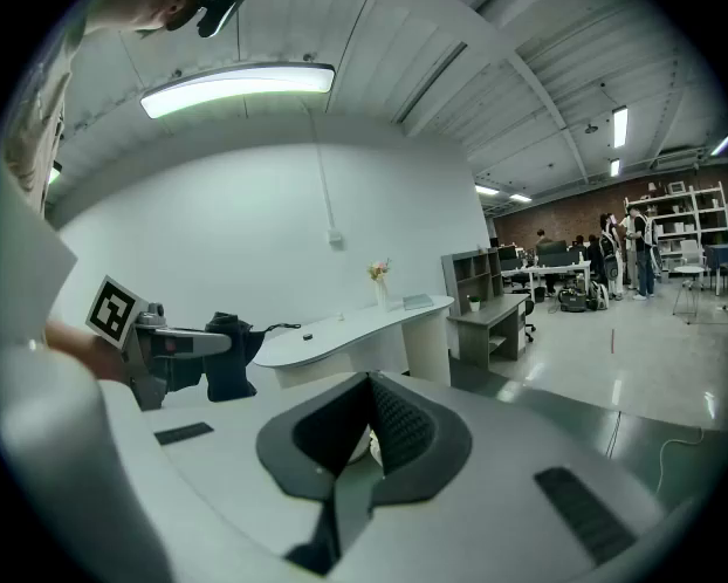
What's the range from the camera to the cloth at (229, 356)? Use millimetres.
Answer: 206 mm.
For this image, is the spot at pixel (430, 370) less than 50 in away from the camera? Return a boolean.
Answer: True
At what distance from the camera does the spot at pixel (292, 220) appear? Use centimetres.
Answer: 116.0 cm.
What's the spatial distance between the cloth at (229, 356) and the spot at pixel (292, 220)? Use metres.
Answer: 1.169 m.
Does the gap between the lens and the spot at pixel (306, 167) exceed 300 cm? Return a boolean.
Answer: False
